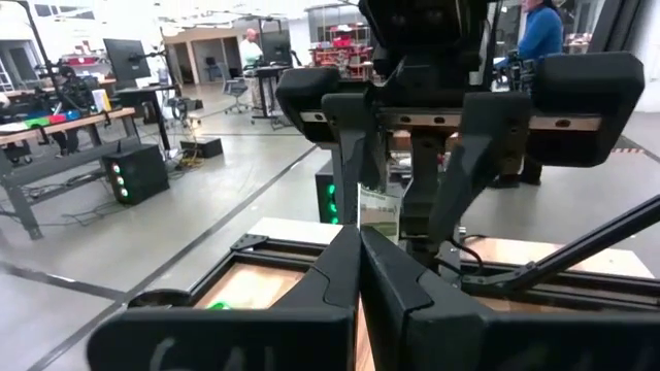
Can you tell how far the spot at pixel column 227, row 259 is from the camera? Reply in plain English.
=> Measured from the camera, the spot at pixel column 227, row 259 is 0.66 m away.
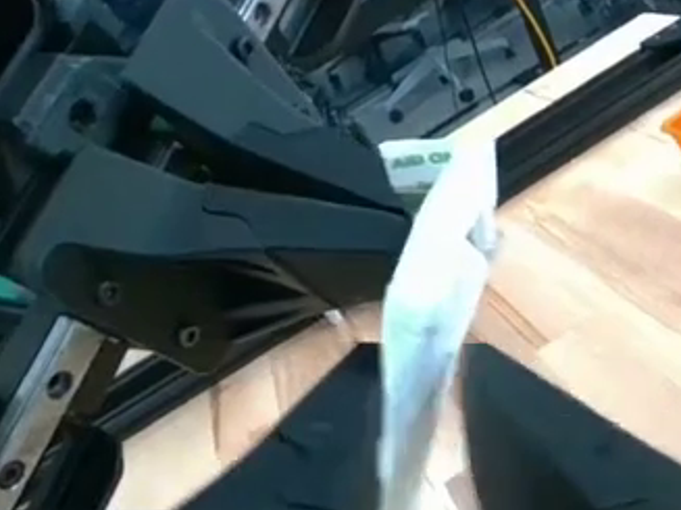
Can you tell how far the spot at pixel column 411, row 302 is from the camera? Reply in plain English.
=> Measured from the camera, the spot at pixel column 411, row 302 is 0.10 m away.
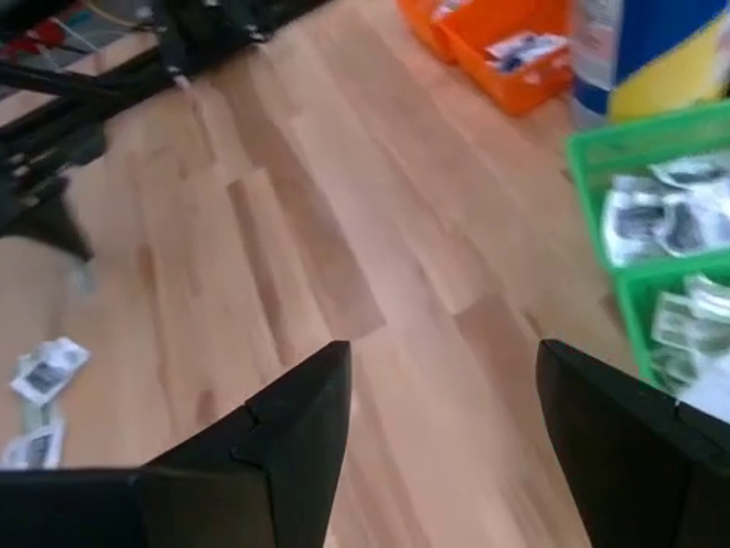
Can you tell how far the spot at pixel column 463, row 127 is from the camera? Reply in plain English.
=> Measured from the camera, the spot at pixel column 463, row 127 is 0.44 m away.
